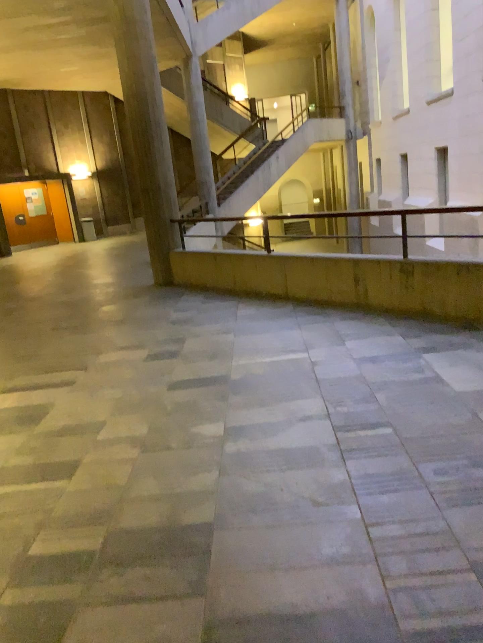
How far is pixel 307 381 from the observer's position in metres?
3.56

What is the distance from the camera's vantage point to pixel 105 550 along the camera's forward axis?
83.1 inches

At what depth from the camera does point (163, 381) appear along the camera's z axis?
153 inches

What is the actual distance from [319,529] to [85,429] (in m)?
1.72

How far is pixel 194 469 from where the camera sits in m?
2.63

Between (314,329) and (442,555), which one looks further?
(314,329)

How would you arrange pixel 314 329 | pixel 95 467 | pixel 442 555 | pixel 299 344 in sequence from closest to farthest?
pixel 442 555 < pixel 95 467 < pixel 299 344 < pixel 314 329

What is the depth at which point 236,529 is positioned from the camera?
7.00 ft

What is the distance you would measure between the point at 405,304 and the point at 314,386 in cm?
180

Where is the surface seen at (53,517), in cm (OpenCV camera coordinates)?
(-84, 91, 238)

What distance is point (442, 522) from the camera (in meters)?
2.04

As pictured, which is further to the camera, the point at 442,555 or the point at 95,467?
the point at 95,467

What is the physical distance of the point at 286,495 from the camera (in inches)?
91.8

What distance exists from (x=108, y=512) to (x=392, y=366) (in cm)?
212

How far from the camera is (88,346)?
197 inches

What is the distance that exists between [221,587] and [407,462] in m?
1.08

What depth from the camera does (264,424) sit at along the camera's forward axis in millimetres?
3021

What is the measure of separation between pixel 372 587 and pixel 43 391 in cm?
294

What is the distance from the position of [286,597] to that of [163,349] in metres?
3.07

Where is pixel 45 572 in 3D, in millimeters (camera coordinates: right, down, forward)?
(-739, 980, 2021)

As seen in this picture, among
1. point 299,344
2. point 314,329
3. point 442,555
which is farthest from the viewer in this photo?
point 314,329

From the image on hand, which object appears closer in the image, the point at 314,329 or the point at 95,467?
the point at 95,467

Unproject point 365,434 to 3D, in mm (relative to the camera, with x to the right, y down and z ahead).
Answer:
(648, 627, 2779)
